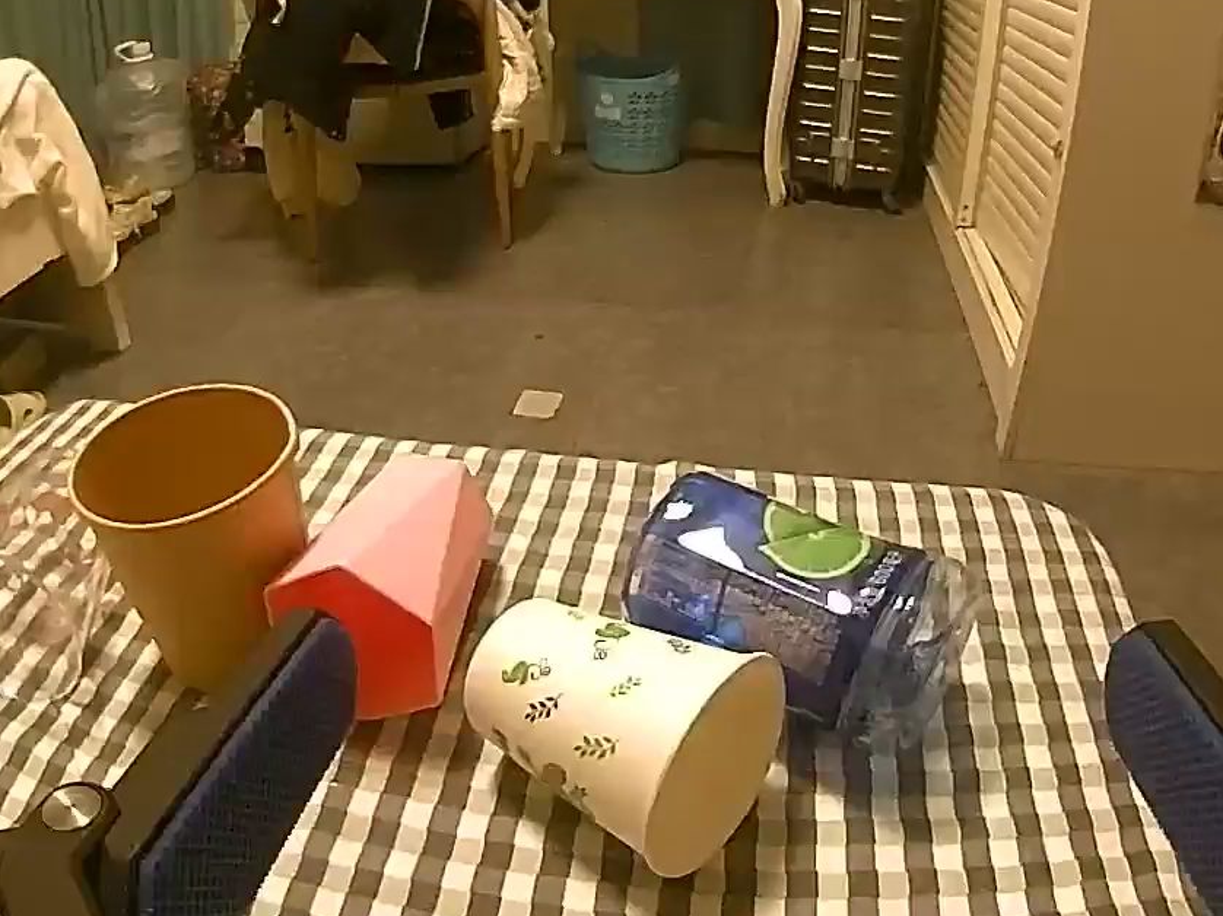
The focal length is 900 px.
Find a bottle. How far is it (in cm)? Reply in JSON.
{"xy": [861, 620], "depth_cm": 26.0}
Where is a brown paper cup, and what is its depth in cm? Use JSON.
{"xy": [188, 489], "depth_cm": 30.1}
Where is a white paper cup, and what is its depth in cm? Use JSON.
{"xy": [658, 732], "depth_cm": 21.7}
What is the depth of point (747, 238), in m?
2.110
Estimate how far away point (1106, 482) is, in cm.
130.5
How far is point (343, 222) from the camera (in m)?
2.082
